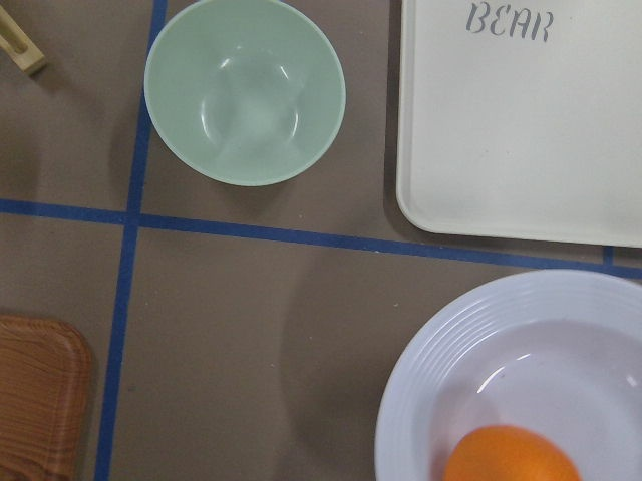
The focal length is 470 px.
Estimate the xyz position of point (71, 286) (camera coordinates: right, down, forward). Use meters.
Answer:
(-0.184, 0.032, 0.343)

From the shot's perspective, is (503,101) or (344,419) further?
(503,101)

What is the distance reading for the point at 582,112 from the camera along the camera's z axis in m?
0.416

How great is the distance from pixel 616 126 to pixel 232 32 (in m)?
0.346

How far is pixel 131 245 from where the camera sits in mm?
351

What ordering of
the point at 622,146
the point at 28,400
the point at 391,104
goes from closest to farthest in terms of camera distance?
1. the point at 28,400
2. the point at 391,104
3. the point at 622,146

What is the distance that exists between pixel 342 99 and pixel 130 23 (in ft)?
0.607

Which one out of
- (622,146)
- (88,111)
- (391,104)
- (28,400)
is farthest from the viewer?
(622,146)

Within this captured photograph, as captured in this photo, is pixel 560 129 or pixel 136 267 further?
pixel 560 129

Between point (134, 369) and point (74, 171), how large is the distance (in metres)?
0.155

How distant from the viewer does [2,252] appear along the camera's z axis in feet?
1.107

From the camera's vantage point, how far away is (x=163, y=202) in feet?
1.172

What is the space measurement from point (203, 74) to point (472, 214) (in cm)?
24.2

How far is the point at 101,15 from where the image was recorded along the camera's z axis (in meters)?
0.362

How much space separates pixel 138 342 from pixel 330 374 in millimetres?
147

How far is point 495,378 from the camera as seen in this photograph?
1.129ft

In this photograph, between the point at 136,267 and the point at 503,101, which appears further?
the point at 503,101

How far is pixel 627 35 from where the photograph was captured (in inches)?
16.99

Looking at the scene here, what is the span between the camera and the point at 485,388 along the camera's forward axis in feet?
1.125

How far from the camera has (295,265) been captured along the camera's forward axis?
1.208 ft

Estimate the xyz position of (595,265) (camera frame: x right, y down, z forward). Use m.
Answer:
(0.241, 0.020, 0.408)

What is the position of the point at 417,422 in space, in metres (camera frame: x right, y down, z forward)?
(0.066, 0.122, 0.316)

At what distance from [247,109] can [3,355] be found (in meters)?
0.245
